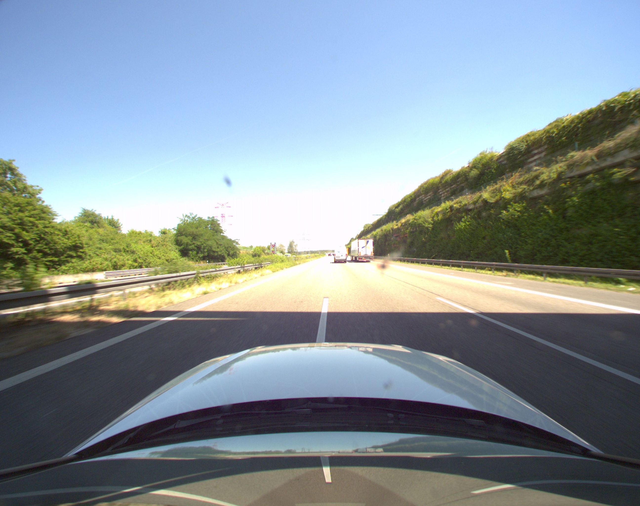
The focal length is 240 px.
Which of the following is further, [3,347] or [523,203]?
[523,203]

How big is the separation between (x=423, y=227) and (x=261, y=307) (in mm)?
35988

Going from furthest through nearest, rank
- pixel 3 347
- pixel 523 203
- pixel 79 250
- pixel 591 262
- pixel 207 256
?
pixel 207 256, pixel 79 250, pixel 523 203, pixel 591 262, pixel 3 347

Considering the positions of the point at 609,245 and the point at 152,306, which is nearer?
the point at 152,306

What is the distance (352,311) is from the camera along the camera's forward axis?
6.29 metres

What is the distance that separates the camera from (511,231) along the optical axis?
18.6 m

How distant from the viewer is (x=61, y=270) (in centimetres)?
2554

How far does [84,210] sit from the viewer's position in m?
39.0

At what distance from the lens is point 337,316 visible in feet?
19.0

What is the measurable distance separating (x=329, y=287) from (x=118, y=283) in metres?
7.39

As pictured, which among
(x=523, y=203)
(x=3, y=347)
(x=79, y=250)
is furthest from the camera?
(x=79, y=250)

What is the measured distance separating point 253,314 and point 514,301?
7483 mm

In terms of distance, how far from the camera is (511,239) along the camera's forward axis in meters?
18.3

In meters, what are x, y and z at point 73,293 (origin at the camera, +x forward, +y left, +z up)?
(6.21, 6.52, -1.08)

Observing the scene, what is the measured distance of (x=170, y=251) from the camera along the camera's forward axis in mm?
41933

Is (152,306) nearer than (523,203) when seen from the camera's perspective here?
Yes

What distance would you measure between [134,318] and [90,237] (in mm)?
39438

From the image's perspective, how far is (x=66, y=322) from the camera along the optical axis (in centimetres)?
542

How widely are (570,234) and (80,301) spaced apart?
22564mm

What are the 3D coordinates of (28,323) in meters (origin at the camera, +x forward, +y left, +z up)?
(5.46, 6.76, -1.61)

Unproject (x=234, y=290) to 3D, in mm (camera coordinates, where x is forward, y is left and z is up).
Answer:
(10335, 3901, -1656)

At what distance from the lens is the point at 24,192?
26.0m

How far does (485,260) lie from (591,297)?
13.7 m
